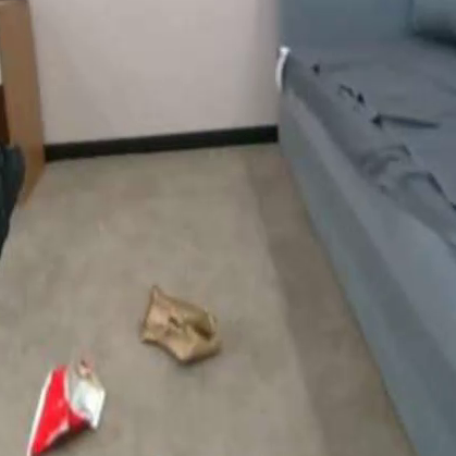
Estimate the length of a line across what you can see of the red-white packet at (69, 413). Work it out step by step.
Actual size ≈ 10.2 cm
Endpoints: (38, 405), (98, 422)
Size in pixels = √((98 - 38)² + (422 - 405)²) = 62 px
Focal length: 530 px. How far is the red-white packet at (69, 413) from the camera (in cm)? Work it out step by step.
Depth = focal length · actual size / size in pixels = 530 · 10.2 / 62 = 87.2 cm
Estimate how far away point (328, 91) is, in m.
1.06
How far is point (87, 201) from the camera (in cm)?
155.5
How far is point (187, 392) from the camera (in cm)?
88.1
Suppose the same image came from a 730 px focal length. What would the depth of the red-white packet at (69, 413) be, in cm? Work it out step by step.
Depth = focal length · actual size / size in pixels = 730 · 10.2 / 62 = 120.1 cm
